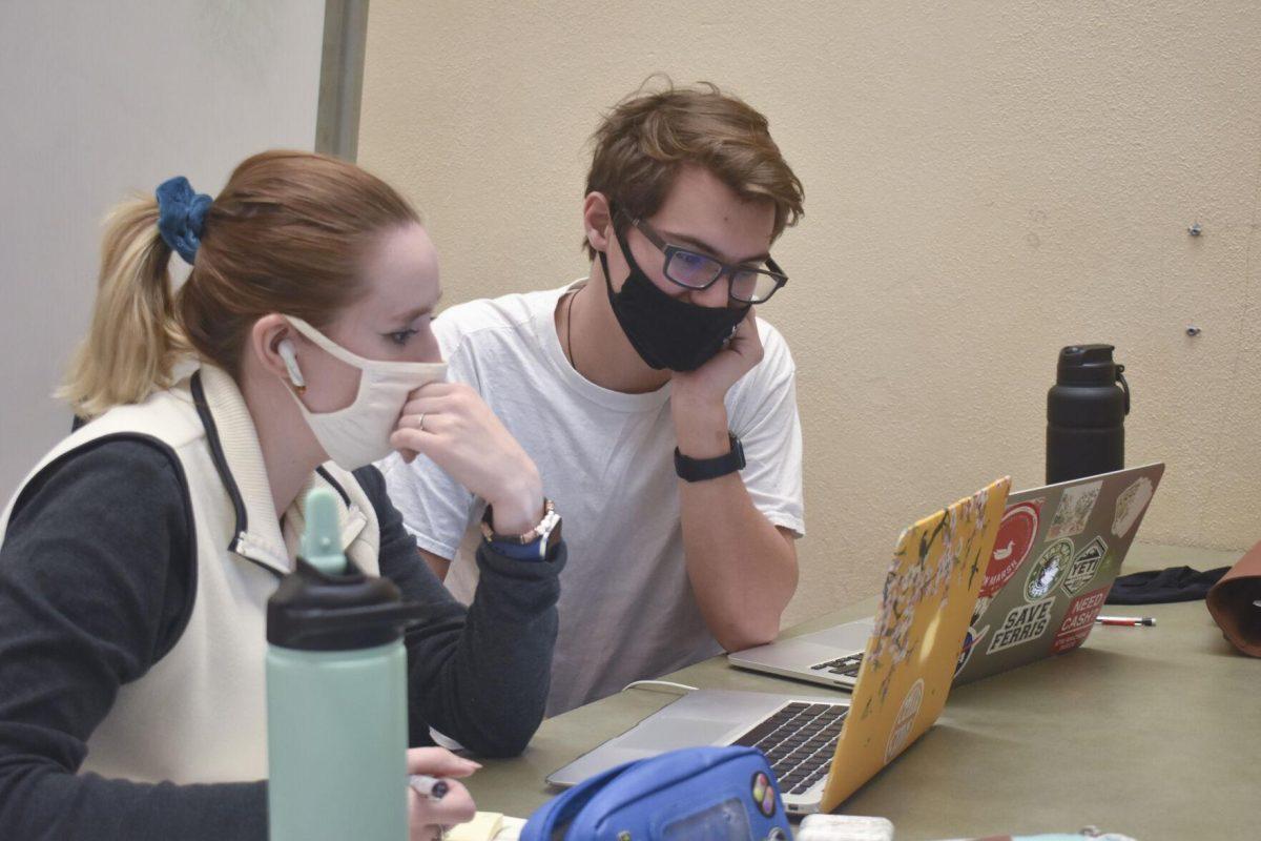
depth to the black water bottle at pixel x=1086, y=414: 190.5 cm.
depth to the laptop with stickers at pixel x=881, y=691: 123.2 cm.
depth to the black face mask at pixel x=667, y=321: 167.0 cm.
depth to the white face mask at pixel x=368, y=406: 131.6 cm.
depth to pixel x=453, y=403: 137.7 cm.
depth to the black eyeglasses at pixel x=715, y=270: 164.1 cm.
